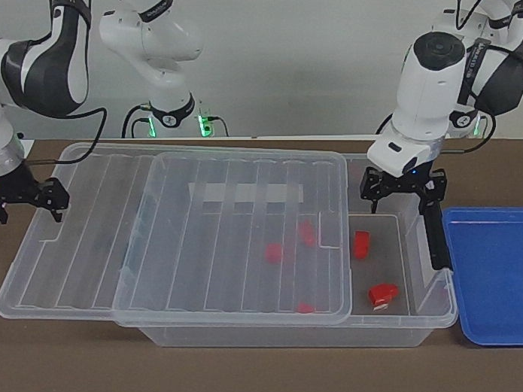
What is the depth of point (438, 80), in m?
0.61
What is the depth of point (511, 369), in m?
0.89
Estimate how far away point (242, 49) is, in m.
1.70
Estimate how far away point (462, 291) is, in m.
0.98
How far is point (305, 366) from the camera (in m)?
0.89
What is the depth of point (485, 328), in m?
0.94
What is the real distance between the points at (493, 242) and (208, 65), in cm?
126.5
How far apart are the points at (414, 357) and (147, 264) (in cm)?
53.0
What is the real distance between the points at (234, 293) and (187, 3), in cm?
120.5
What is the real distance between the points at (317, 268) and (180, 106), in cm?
70.7
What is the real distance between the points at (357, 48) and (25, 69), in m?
1.31
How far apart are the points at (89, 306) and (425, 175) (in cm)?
59.2
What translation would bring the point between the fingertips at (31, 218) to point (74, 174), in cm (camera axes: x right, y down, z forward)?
4.9, -8.9, 5.9
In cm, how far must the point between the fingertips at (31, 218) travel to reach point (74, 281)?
18.0
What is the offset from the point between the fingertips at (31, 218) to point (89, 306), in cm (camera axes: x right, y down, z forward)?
15.8, 14.6, -10.3
